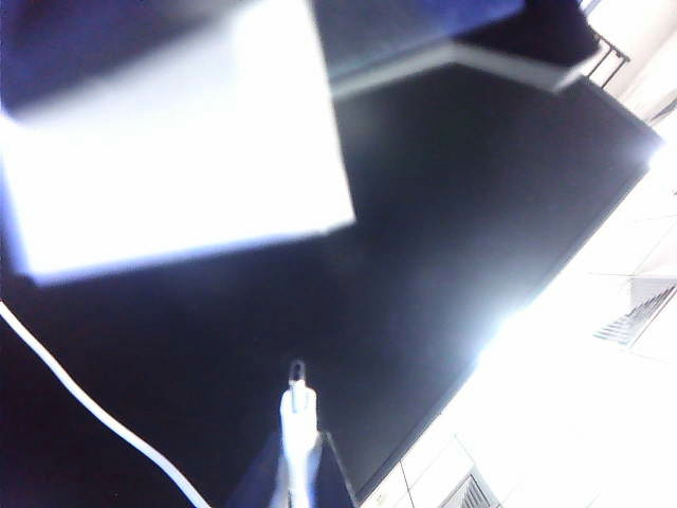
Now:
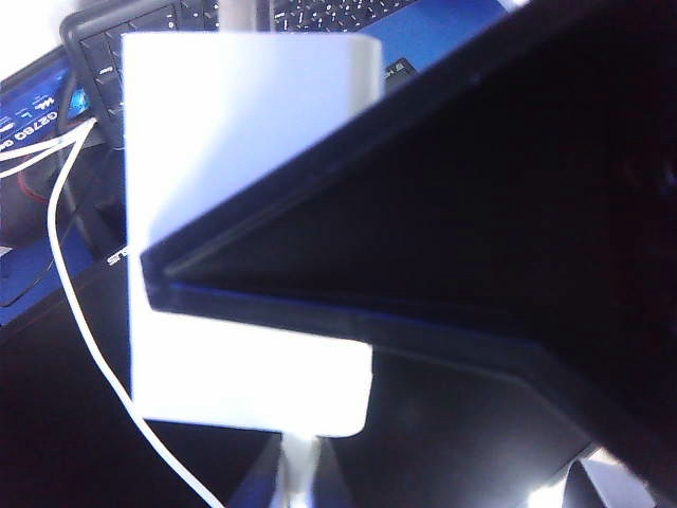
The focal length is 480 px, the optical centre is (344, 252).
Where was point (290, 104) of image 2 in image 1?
out of view
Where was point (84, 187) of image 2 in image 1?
out of view
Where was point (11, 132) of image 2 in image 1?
out of view
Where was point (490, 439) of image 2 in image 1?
[477, 238]
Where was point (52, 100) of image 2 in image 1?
out of view
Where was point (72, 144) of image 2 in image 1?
out of view
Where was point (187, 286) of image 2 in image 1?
moved
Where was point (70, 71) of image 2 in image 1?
out of view
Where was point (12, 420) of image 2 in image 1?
out of view
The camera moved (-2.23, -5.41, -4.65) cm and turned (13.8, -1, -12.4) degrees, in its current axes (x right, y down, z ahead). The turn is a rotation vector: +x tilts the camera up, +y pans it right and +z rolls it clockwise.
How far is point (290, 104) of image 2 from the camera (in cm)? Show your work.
In image 1: out of view, so can't triangulate
Estimated depth ~ 8.4 cm
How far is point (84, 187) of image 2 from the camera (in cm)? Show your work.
In image 1: out of view, so can't triangulate
Estimated depth ~ 47.7 cm
